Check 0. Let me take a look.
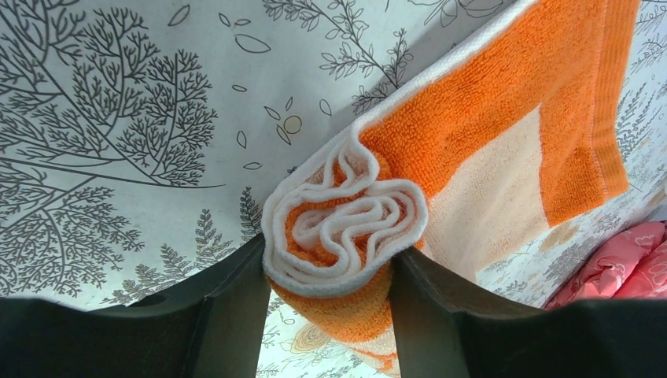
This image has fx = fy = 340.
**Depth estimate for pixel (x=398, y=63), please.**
13.2 centimetres

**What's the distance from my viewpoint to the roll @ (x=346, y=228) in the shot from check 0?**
12.4 centimetres

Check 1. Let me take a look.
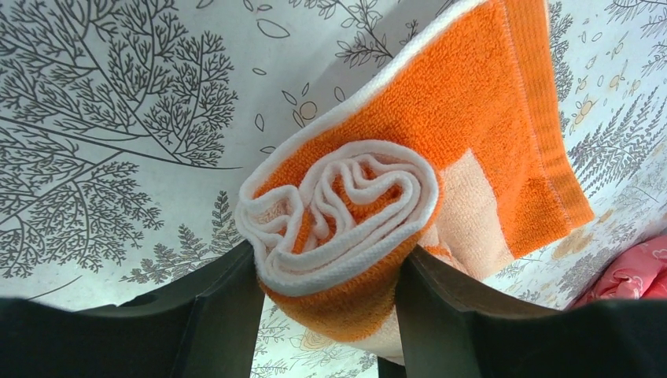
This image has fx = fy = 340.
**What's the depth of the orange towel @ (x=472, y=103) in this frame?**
14.0 centimetres

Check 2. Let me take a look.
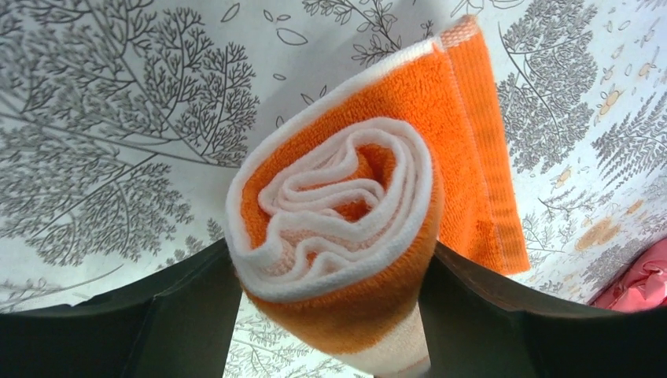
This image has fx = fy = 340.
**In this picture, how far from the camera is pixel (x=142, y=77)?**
10.3 centimetres

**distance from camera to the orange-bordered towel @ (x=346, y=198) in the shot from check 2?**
11.1 centimetres

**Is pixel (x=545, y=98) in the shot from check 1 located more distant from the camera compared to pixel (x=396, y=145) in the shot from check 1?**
yes

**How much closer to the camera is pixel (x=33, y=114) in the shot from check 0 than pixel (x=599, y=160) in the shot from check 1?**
19.4 centimetres

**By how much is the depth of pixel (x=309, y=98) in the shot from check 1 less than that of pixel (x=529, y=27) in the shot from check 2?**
2.7 centimetres

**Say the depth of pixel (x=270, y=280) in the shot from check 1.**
11.0 centimetres

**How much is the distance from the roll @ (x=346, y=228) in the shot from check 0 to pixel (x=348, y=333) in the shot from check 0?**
4.4 centimetres

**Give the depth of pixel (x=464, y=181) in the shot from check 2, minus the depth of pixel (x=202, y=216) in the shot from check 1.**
3.0 centimetres

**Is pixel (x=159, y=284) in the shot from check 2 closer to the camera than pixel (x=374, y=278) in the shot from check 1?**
yes

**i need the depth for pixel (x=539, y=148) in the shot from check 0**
18.5 centimetres

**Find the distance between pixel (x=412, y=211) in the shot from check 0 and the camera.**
12.7 centimetres

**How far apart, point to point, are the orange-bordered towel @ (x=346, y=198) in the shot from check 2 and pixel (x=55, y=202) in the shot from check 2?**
9.9 centimetres

